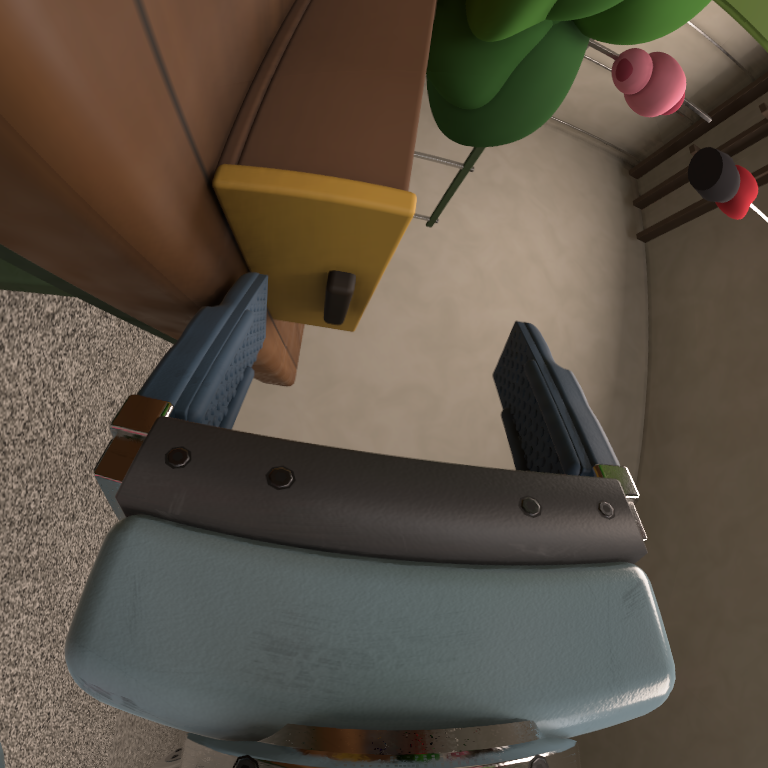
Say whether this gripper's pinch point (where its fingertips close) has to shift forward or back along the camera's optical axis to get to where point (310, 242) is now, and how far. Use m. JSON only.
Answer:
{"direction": "back", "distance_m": 0.028}

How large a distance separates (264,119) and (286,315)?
0.481 feet

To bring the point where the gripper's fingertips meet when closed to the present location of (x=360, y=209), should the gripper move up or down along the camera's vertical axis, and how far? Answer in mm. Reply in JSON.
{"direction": "up", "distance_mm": 24}

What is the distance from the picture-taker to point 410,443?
10.677 feet

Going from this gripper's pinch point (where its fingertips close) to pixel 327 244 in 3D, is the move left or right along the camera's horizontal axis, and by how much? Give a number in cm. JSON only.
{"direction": "left", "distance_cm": 2.0}

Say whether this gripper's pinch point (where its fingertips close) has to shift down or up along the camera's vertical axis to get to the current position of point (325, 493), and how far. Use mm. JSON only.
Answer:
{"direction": "down", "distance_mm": 39}

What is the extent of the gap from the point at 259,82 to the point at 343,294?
3.32 inches

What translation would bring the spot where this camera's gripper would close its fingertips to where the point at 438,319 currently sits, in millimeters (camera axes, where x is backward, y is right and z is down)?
(-3209, 464, -529)

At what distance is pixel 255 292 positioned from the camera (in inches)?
4.96

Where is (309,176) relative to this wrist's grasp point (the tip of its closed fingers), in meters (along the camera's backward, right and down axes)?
(0.058, -0.021, -0.033)

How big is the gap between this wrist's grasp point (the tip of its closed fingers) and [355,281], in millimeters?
22

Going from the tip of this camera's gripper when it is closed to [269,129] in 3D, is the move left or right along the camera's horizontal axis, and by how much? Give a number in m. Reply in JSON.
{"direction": "left", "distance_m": 0.035}

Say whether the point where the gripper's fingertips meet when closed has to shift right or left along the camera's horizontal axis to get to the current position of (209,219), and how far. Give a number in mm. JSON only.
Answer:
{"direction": "left", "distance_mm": 53}

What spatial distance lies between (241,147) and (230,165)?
1.1 cm

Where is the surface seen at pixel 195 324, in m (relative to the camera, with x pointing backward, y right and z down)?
(-0.105, -0.054, -0.017)

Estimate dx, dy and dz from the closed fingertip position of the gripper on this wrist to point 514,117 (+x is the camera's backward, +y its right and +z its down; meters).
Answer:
(-0.544, 0.279, -0.552)

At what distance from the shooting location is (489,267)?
3478mm

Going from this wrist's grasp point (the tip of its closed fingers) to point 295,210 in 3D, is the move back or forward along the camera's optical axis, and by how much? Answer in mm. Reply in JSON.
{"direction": "back", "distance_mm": 49}

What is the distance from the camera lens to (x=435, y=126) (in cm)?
350.1

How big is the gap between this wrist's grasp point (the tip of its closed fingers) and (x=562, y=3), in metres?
0.546
